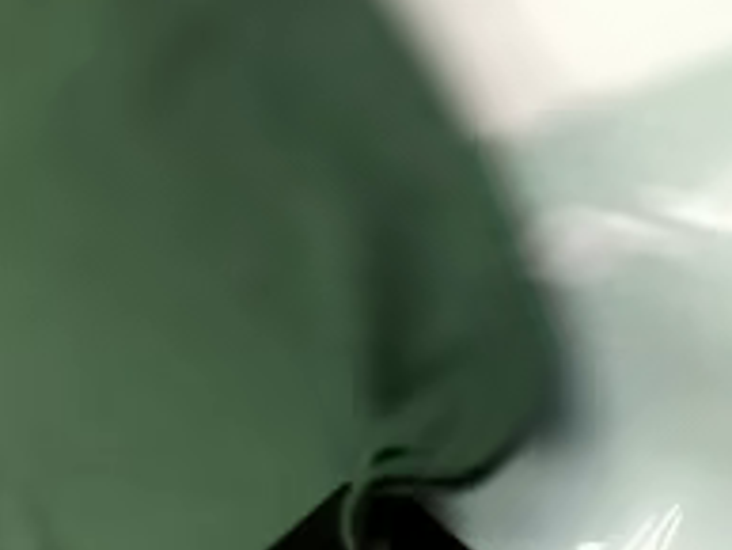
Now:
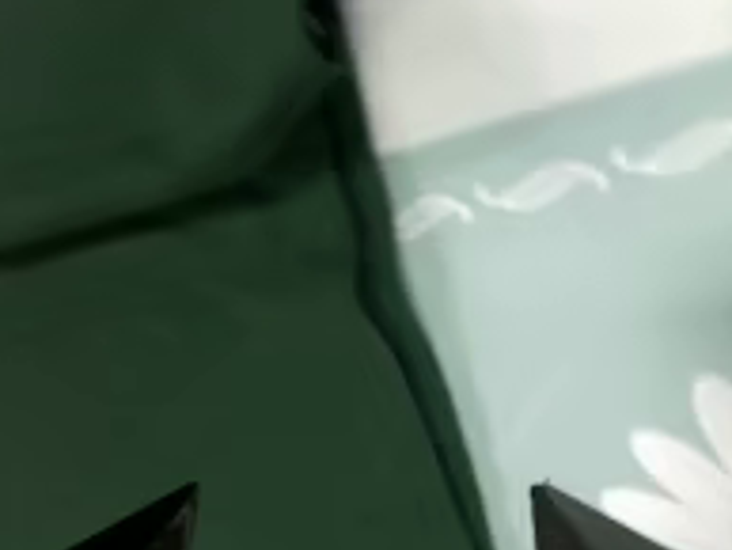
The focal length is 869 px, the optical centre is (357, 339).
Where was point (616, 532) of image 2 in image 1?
on the gripper
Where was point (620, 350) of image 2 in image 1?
out of view
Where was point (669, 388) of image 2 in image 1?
out of view
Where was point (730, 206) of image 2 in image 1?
out of view
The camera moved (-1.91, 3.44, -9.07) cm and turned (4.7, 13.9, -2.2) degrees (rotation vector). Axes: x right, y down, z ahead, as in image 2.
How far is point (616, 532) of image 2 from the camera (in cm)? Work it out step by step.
Same point in image 1: it moves with the camera, so can't triangulate
Depth by eye ≈ 16.5 cm
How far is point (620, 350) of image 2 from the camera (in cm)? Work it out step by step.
Same point in image 1: out of view, so can't triangulate
Depth by eye ≈ 23.0 cm
